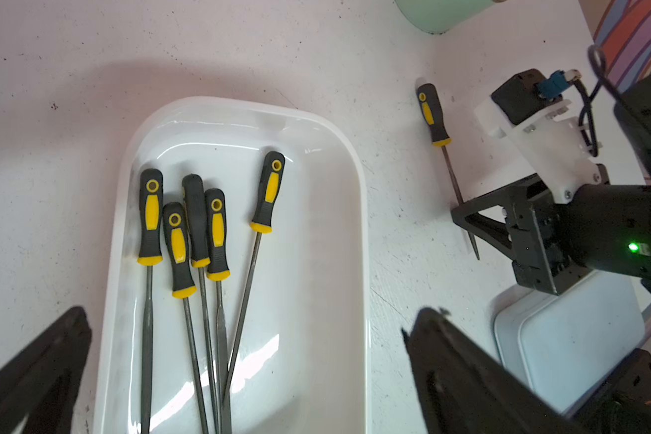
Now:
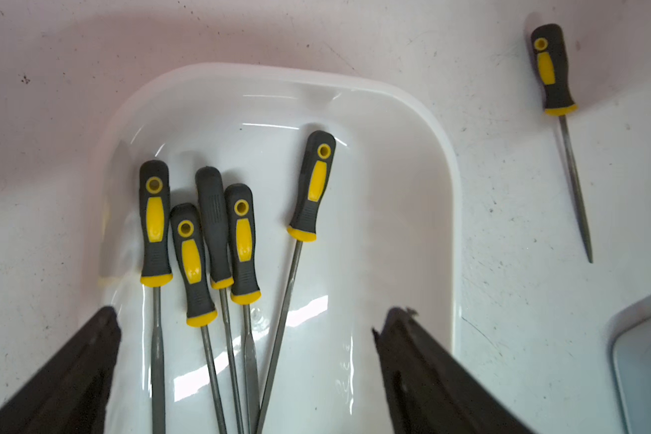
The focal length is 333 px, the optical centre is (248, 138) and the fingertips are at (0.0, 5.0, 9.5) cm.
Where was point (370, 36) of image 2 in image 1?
[309, 86]
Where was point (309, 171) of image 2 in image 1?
[266, 180]
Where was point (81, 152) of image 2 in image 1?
[94, 162]
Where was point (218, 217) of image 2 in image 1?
[199, 211]
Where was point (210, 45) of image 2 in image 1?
[194, 87]
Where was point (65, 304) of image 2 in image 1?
[74, 283]
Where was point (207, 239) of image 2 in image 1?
[190, 229]
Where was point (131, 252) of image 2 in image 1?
[131, 239]
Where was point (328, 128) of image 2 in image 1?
[280, 149]
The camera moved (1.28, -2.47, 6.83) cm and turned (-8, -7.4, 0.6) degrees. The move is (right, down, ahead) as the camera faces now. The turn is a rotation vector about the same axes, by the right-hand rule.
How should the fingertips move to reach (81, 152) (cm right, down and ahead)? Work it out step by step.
In image 1: (94, 162)
Lens distortion: small
With the camera's turn undone = (94, 162) rotated by (8, 7.4, -0.6) degrees = (144, 117)
Parallax in x = 144 - 81 = 63 px
Pixels from centre = 144 - 248 = -104 px
Depth = (focal length * move right - pixels from centre * move ahead) / parallax = (333 * 1.28 - (-104) * 6.83) / 63 = (426.24 - (-710.32)) / 63 = 1136.56 / 63 = 18.0 cm
Right of the camera = (x - centre x) * depth / focal length = (81 - 248) * 18.0 / 333 = -9.0 cm
Down from the camera = (y - centre y) * depth / focal length = (152 - 138) * 18.0 / 333 = 0.8 cm
Offset = (right, down, depth) - fingertips = (-9.0, 0.8, 18.0) - (0.0, 5.0, 9.5) = (-9.0, -4.2, 8.5) cm
Is that point where the fingertips would close? no
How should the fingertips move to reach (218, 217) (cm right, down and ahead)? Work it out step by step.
In image 1: (199, 211)
Lens distortion: small
With the camera's turn undone = (199, 211) rotated by (8, 7.4, -0.6) degrees = (243, 163)
Parallax in y = 163 - 217 = -54 px
Pixels from centre = 163 - 138 = 25 px
Depth = (focal length * move down - pixels from centre * move ahead) / parallax = (333 * (-2.47) - 25 * 6.83) / (-54) = (-822.51 - 170.75) / (-54) = -993.26 / (-54) = 18.4 cm
Right of the camera ≈ -1.7 cm
Down from the camera ≈ 4.1 cm
Offset = (right, down, depth) - fingertips = (-1.7, 4.1, 18.4) - (0.0, 5.0, 9.5) = (-1.7, -0.9, 8.9) cm
Is that point where the fingertips would close? no
